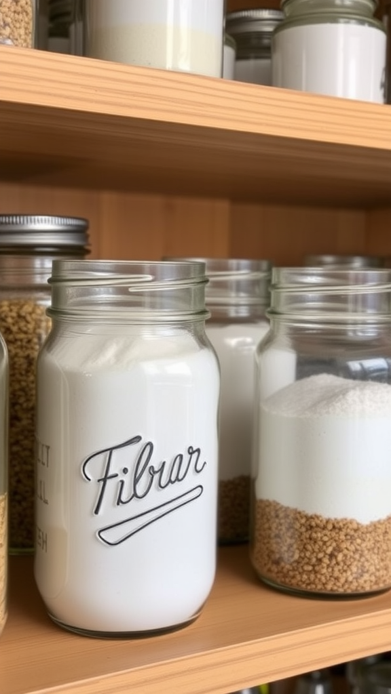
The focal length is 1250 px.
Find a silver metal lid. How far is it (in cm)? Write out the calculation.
Pixel: (252, 21)
Edge pixels: (225, 24), (283, 17)
Size in the image = √((283 - 225)² + (24 - 17)²) = 58 px
True size ≈ 6.0 cm
Distance from the camera = focal length × true size / size in the image = 1250 × 6.0 / 58 = 129.3 cm
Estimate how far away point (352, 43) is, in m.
1.116
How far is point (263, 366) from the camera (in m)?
1.176
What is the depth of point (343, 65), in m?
1.110
